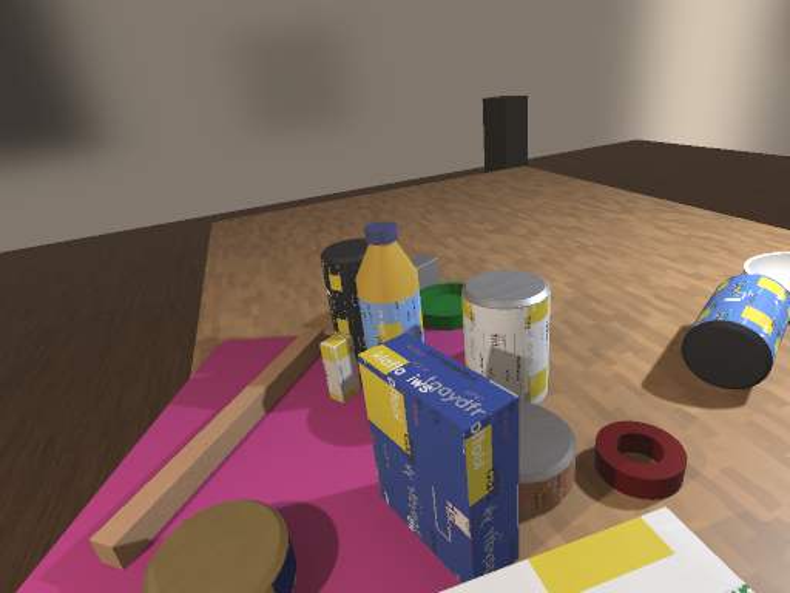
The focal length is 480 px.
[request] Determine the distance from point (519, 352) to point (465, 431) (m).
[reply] 0.179 m
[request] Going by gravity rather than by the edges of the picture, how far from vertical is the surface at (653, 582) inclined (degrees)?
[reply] 90 degrees
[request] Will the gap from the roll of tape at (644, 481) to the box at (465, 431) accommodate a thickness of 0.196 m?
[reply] no
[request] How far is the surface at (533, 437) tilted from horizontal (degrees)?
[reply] 0 degrees
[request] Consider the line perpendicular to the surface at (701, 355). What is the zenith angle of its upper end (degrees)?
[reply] 90 degrees
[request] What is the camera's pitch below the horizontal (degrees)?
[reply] 25 degrees
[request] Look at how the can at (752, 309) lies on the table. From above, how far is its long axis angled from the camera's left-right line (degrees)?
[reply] 47 degrees
